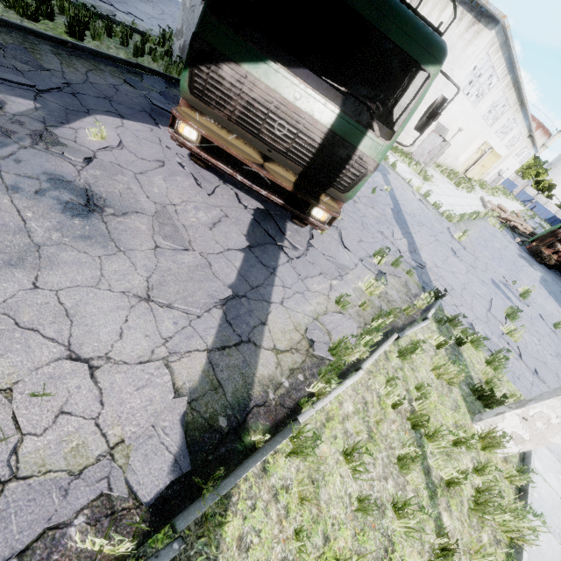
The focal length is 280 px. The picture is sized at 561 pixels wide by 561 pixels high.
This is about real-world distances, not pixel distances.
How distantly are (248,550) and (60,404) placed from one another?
6.61 ft

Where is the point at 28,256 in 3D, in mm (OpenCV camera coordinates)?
(-2715, -260, 3021)

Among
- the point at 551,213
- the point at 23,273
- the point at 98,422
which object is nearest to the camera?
the point at 98,422

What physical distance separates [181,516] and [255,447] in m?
0.90

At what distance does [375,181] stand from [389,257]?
19.3 ft

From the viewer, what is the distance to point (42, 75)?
5.16m

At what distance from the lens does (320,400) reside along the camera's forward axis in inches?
139

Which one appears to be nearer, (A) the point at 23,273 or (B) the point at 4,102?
(A) the point at 23,273

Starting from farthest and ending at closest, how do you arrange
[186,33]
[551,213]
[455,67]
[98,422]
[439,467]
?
1. [551,213]
2. [455,67]
3. [186,33]
4. [439,467]
5. [98,422]

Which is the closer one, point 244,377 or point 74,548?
point 74,548

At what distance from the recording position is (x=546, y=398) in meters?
4.26

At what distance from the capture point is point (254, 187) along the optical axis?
14.2 feet

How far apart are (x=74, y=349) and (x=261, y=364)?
2013 millimetres

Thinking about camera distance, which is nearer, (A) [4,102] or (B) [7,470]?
(B) [7,470]

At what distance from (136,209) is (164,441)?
3.23 metres

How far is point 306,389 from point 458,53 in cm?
2278

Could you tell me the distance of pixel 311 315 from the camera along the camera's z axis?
4.69 meters

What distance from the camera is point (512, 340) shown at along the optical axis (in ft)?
27.5

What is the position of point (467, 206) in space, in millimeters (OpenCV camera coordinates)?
(14209, -5624, 21297)

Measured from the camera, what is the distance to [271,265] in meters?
5.00

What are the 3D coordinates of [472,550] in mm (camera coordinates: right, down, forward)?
(2316, 3271, 3393)

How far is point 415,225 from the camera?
11.0 m

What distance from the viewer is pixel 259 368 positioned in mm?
3557
